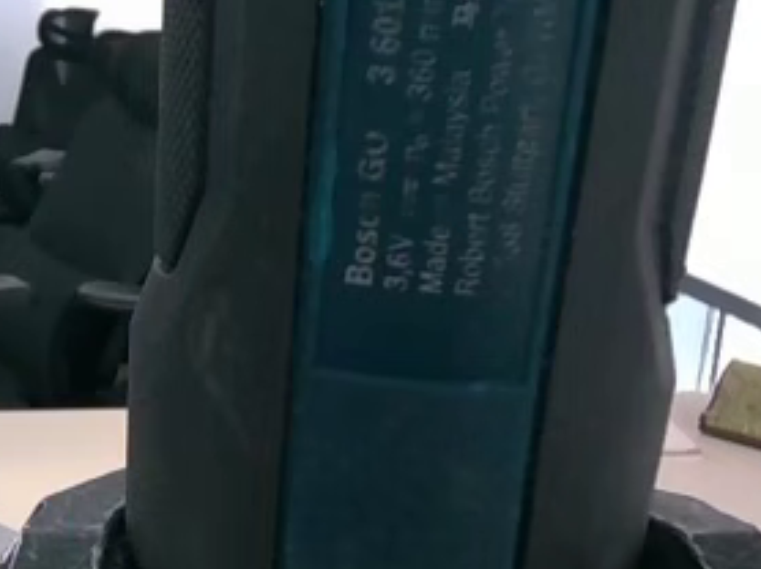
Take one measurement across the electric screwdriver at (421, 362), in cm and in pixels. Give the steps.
Actual size ≈ 3.5 cm
Opposite edges: (132, 341), (672, 381)
Apparent size = √((672 - 132)² + (381 - 341)²) = 541 px
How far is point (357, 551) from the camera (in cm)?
6.6
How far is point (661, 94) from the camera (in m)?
0.061
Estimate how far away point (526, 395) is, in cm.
6.3
